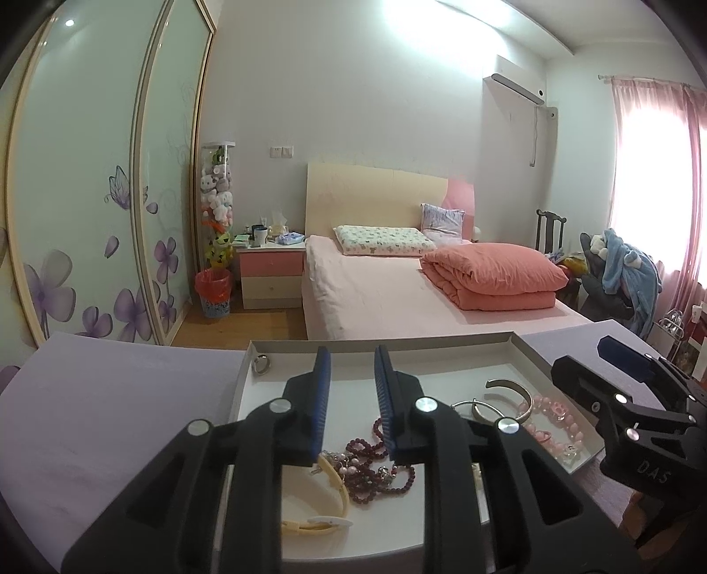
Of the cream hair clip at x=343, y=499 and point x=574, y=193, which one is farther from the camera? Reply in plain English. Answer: Between the cream hair clip at x=343, y=499 and point x=574, y=193, the one that lies farther from the camera is point x=574, y=193.
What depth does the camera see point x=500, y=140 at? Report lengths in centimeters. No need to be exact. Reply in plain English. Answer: Along the camera's viewing axis, point x=500, y=140 is 210 cm out.
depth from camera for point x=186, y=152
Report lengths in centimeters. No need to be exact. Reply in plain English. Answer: Measured from the camera, point x=186, y=152 is 147 cm away.
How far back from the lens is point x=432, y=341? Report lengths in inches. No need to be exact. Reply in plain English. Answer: Point x=432, y=341 is at a depth of 12 in.
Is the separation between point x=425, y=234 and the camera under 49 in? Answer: no
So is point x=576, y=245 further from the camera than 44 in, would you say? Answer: yes
